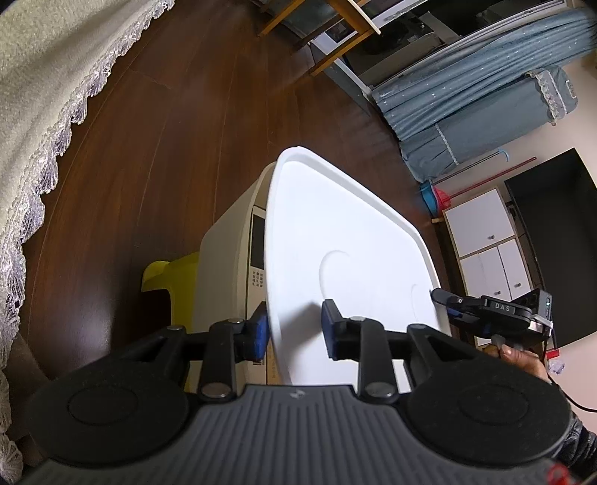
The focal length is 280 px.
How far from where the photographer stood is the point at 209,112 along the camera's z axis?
58.3 cm

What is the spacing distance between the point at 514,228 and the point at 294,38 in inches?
71.33

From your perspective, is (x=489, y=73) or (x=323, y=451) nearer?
(x=323, y=451)

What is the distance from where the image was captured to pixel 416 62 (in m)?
1.753

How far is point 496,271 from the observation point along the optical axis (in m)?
1.439

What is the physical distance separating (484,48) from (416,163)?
1112 millimetres

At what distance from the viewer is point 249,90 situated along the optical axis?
742 mm

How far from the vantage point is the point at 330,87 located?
1333mm

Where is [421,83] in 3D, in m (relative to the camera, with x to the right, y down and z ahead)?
(0.883, -1.192, 1.650)

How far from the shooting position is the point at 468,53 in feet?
4.525

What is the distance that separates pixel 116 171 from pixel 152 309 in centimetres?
23.1

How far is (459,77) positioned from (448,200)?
3.170ft

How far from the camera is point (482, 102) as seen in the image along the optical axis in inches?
61.61

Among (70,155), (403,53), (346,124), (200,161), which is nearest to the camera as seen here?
(70,155)

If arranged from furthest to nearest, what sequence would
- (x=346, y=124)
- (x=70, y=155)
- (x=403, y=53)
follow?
(x=403, y=53) > (x=346, y=124) > (x=70, y=155)

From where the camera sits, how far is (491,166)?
5.593 ft

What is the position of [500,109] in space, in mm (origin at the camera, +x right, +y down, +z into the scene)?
(1467, -1009, 1479)

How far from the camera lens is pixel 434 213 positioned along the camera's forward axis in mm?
1925

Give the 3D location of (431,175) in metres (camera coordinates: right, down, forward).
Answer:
(1.019, -0.548, 1.961)

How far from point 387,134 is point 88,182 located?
1963 millimetres

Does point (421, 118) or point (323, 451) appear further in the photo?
point (421, 118)

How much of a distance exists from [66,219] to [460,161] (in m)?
2.250

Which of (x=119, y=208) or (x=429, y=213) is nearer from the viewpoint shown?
(x=119, y=208)
